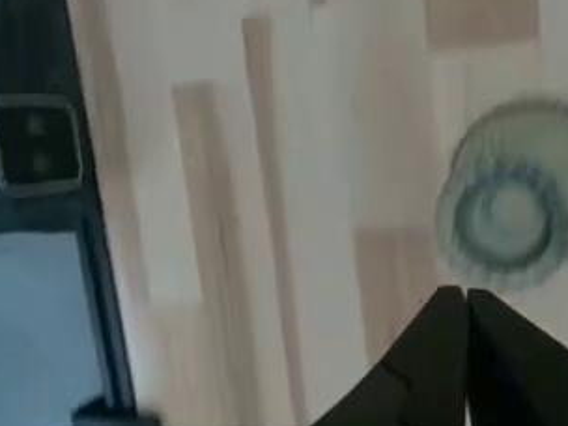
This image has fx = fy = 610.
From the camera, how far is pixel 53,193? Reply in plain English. Relative to the camera, pixel 53,193 sits at a depth of 32.2 centimeters.
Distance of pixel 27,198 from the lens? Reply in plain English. From where the picture was taken, pixel 27,198 is about 31.2 centimeters away.
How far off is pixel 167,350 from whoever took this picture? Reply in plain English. The camera is separated from pixel 167,350 by 34.1 centimeters.
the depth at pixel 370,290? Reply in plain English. From where the picture was taken, pixel 370,290 is about 27.9 centimeters away.
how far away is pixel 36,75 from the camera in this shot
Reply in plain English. As far as I can tell, pixel 36,75 is 32.2 centimeters from the camera.
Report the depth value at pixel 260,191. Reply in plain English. The distance between the lens and pixel 260,191 is 29.8 centimeters.
